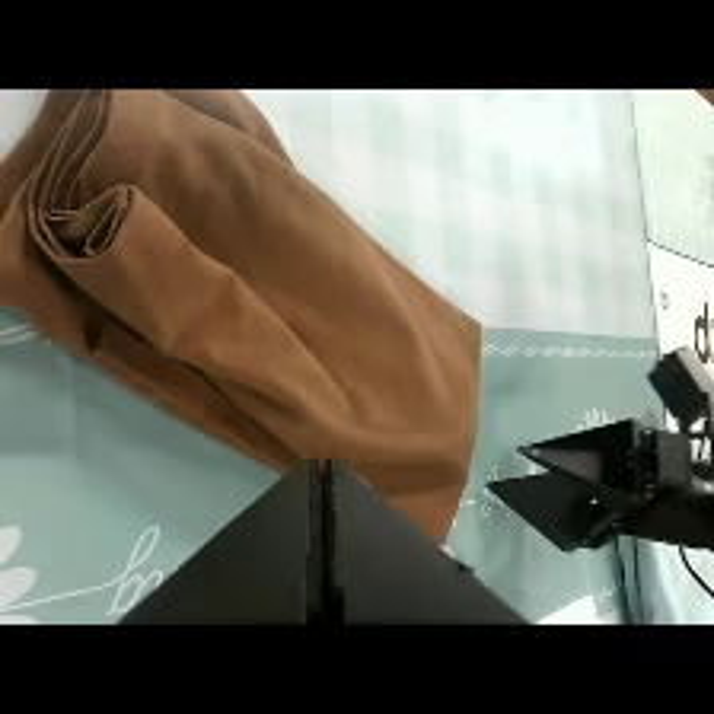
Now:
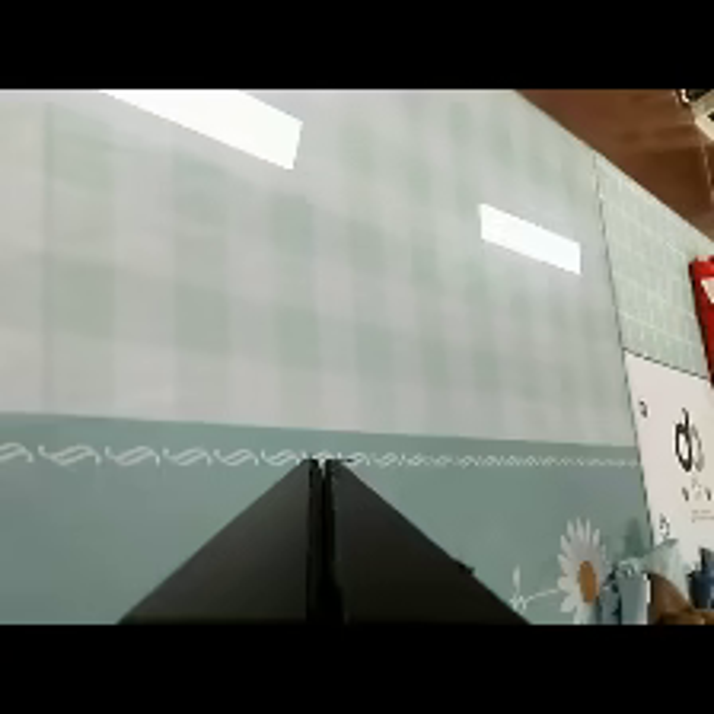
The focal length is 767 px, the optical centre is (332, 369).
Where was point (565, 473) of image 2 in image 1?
[585, 364]
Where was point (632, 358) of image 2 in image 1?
[655, 250]
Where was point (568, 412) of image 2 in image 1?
[590, 303]
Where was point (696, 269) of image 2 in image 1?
out of view
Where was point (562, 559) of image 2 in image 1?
hidden
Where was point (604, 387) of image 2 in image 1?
[626, 278]
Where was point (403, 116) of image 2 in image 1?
out of view
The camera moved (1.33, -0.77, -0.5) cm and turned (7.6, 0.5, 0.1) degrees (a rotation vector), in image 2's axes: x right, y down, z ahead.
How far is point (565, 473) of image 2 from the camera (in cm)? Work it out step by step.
Match in image 1: (585, 364)
Lens distortion: small
With the camera's turn undone = (585, 364) rotated by (-7.6, -0.5, -0.1) degrees = (580, 466)
Disparity in x = 580 - 565 = 15 px
Pixels from centre = 580 - 332 = 248 px
Depth = (focal length · move right - pixels from centre · move ahead) / disparity = (767 · 1.33 - 248 · (-0.5)) / 15 = (1020.11 - (-124)) / 15 = 1144.11 / 15 = 76.3 cm
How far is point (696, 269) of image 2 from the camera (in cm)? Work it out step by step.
Match in image 1: out of view, so can't triangulate
Depth ≈ 124.7 cm
